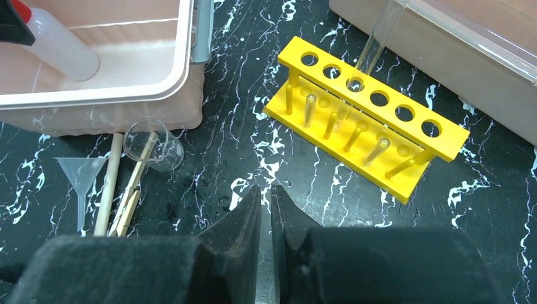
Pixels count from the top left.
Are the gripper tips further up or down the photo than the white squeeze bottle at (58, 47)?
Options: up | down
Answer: down
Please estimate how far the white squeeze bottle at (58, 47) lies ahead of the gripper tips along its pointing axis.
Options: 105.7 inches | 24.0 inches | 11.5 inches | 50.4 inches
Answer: 11.5 inches
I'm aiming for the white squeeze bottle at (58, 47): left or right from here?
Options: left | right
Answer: left
